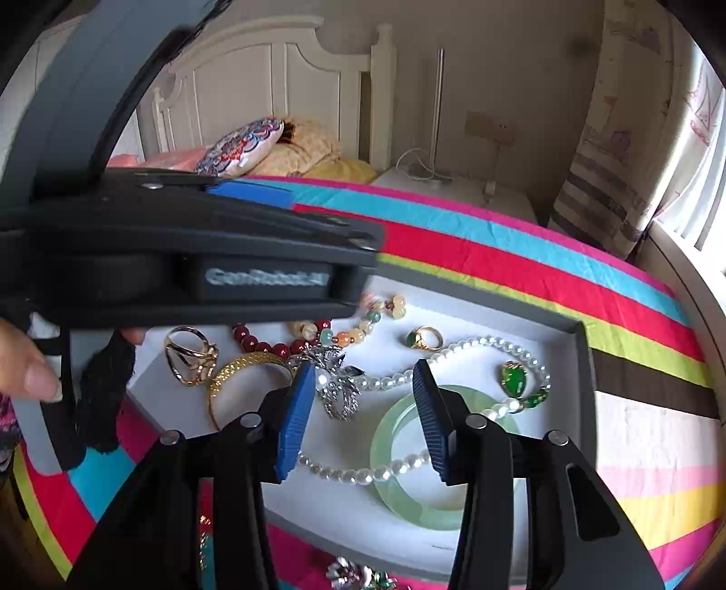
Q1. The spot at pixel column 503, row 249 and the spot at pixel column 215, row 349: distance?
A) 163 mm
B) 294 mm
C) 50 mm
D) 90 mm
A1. B) 294 mm

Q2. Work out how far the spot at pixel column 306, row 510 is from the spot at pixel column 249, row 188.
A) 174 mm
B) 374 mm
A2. A) 174 mm

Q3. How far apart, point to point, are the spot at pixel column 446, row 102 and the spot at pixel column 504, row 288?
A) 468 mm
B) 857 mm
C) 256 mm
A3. B) 857 mm

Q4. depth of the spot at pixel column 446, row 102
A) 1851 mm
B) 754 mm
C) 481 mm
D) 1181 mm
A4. B) 754 mm

